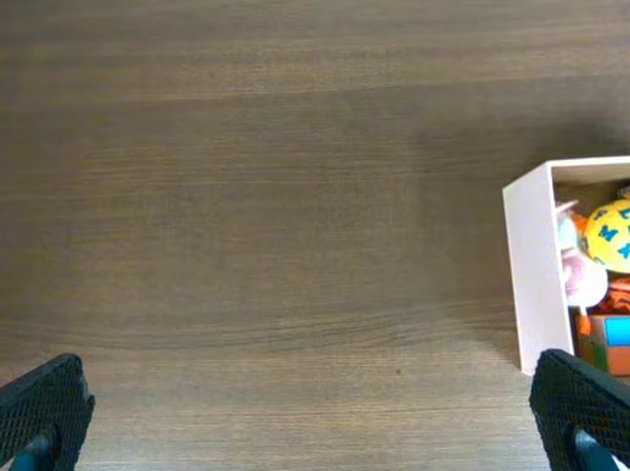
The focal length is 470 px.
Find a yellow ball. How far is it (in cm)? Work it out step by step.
Position in the image: (626, 234)
Edge pixels: (627, 200), (627, 272)
Size in pixels = 272 - 200 = 72 px
Real size ≈ 6.3 cm
Depth = focal length × real size / size in pixels = 470 × 6.3 / 72 = 41.1 cm
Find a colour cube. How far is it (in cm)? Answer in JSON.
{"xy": [623, 349], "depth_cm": 40.6}
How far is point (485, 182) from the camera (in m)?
0.494
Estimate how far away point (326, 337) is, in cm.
47.1
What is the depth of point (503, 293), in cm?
47.2
